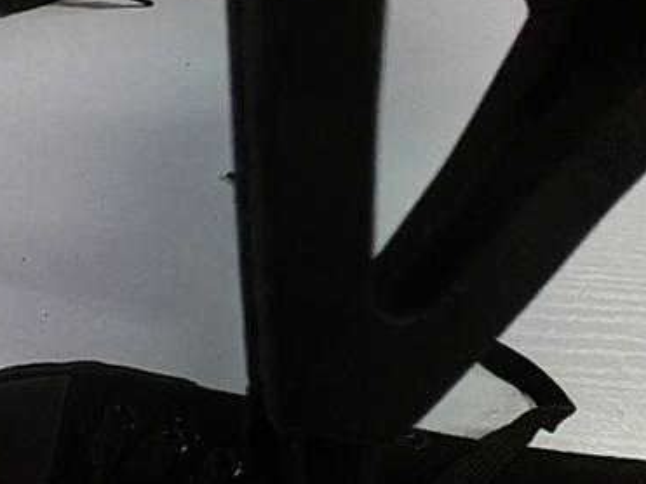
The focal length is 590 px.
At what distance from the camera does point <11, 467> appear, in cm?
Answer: approx. 14.9 cm
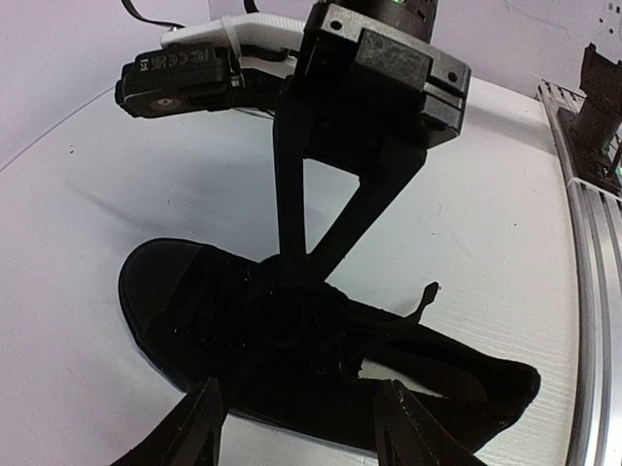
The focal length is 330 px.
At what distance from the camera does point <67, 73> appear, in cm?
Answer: approx. 43.3 cm
